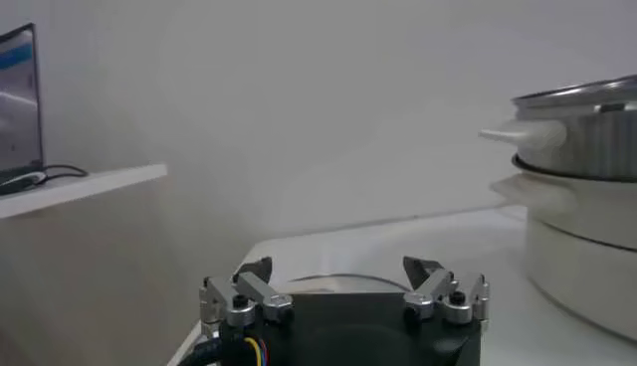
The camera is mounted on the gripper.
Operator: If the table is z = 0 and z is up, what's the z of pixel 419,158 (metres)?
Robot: 0.126
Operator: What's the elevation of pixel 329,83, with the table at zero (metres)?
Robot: 0.299
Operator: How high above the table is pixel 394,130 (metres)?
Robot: 0.188
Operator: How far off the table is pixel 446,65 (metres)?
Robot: 0.291
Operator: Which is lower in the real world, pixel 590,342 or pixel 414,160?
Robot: pixel 590,342
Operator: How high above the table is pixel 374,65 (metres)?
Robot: 0.315
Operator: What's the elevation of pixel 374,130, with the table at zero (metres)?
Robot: 0.194
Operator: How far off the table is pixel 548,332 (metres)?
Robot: 0.000
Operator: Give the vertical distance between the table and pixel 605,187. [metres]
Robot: 0.143
